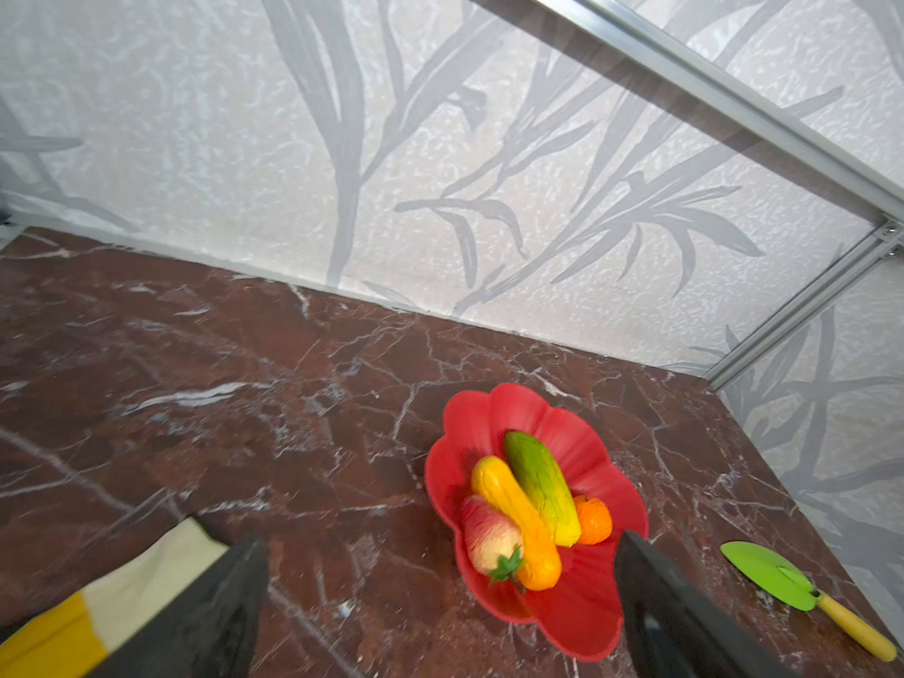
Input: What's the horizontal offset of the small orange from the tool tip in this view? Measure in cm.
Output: right 16.4
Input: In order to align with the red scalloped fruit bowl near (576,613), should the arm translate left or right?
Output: right
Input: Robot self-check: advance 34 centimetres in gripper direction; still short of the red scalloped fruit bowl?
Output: no
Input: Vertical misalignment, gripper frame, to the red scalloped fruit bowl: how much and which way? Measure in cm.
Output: down 27.0
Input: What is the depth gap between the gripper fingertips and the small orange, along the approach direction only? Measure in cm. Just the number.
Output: 21.1
